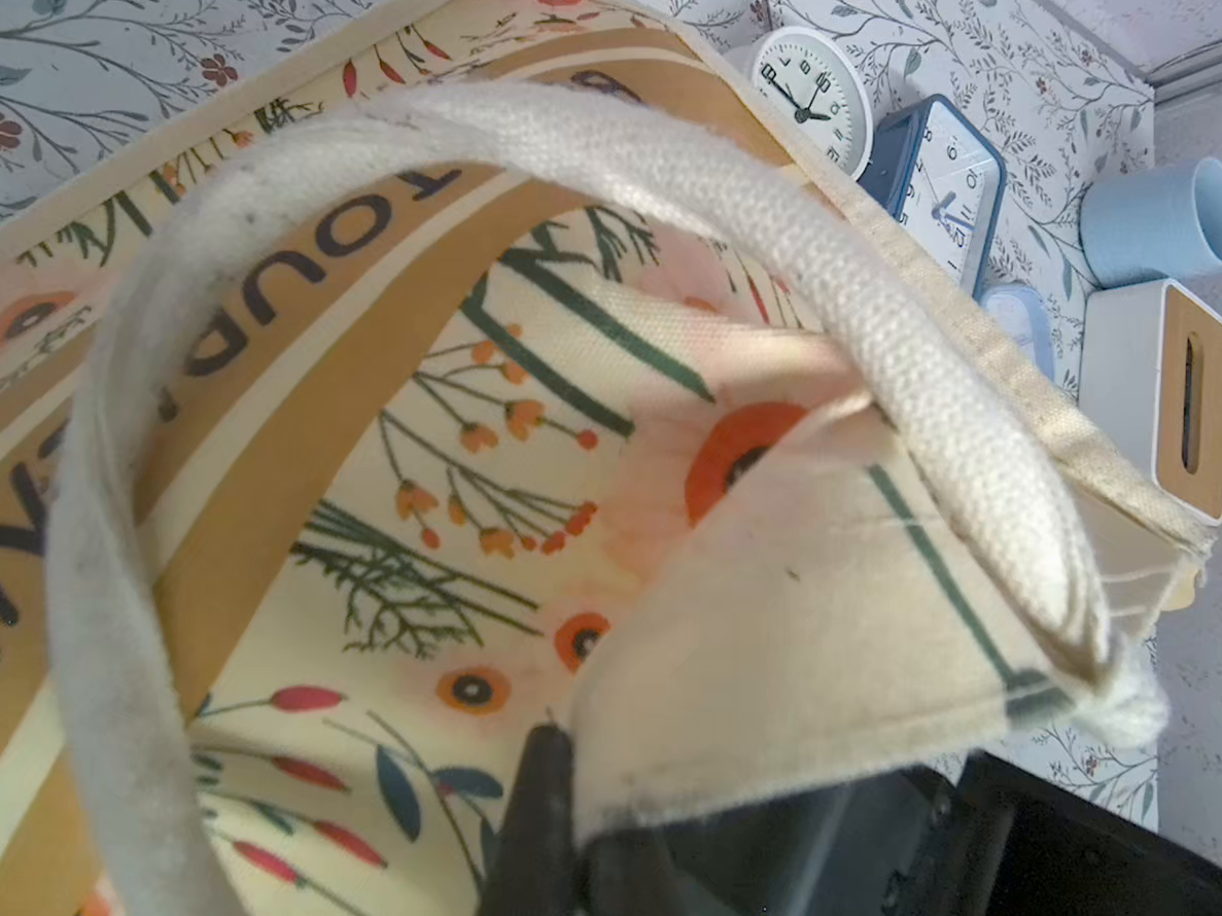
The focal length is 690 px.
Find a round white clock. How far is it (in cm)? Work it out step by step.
Location: (795, 62)
Endpoints: (765, 36), (871, 141)
Apparent span = √((871 − 765)² + (141 − 36)²) = 149 px
Physical span ≈ 9.3 cm
Distance = focal length × physical span ÷ apparent span = 690 × 9.3 ÷ 149 = 43.1 cm
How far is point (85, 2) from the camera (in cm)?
29.5
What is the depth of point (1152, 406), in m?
0.568
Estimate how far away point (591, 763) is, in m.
0.081
